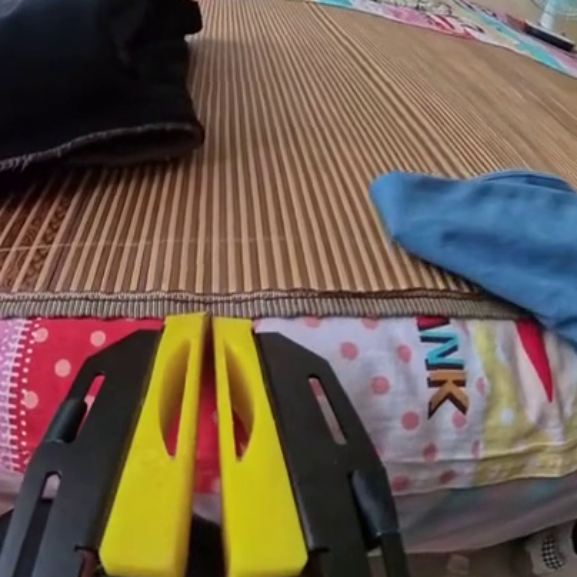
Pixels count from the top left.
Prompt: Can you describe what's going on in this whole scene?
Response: A black gripper with yellow fingertips reaches toward a brown slatted mat laid over colourful printed fabric. A piece of black cloth lies on the left of the mat, and a blue cloth lies on the right, draping over the mat's edge. More patterned fabric shows beyond the mat's far edge.

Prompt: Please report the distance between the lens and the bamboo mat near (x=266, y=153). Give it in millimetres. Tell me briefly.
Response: 301 mm or so.

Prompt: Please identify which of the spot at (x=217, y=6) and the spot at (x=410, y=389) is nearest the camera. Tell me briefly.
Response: The spot at (x=410, y=389), I think.

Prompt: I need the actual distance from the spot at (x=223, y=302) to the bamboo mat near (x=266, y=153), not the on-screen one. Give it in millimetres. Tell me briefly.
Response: Just about 152 mm.

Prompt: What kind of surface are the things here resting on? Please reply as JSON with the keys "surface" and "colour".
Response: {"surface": "slatted mat", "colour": "brown"}

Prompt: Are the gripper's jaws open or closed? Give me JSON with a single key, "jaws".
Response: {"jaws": "closed"}

